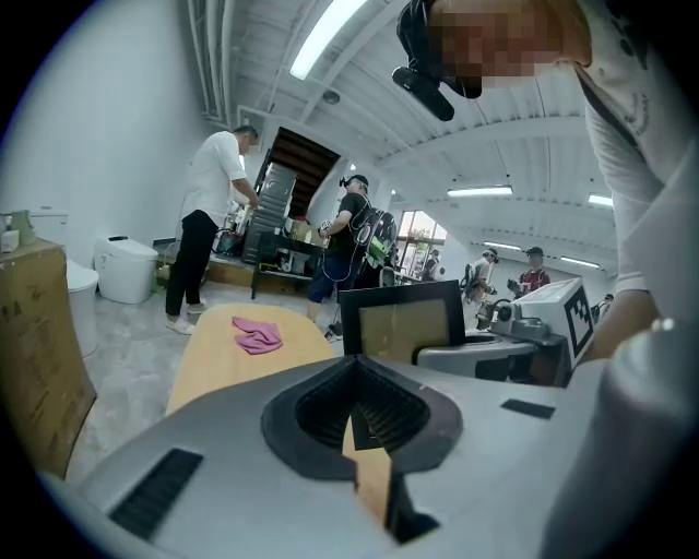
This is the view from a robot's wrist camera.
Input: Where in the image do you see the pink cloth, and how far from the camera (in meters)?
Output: column 259, row 335, 0.50 m
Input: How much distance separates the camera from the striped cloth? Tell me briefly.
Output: This photo doesn't show any striped cloth.
